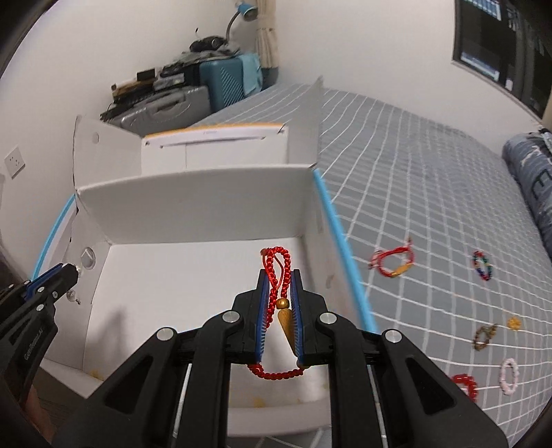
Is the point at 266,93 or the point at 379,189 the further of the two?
the point at 266,93

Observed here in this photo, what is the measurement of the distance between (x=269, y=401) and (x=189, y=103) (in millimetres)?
935

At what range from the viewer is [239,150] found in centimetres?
42.7

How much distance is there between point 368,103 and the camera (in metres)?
0.865

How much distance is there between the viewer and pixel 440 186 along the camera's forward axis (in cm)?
47.9

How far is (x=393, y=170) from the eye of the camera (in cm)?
50.9

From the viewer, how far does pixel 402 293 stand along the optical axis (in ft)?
0.813

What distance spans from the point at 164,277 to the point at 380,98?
3.916ft

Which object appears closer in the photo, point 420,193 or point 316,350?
point 316,350

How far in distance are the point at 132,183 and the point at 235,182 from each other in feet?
0.426

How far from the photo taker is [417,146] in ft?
2.174

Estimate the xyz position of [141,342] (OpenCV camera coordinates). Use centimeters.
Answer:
(-17.0, 14.3, 18.5)

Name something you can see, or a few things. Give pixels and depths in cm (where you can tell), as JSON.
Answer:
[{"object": "box", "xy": [193, 276], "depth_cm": 25.6}, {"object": "bed", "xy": [431, 193], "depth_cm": 44.7}, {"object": "red bracelet", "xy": [277, 267]}]

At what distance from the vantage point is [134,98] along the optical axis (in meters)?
0.564

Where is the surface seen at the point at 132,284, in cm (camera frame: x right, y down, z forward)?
(-21.0, 8.4, 23.6)

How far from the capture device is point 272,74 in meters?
1.067

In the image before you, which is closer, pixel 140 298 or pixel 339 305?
pixel 339 305

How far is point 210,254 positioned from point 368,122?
31.70 inches
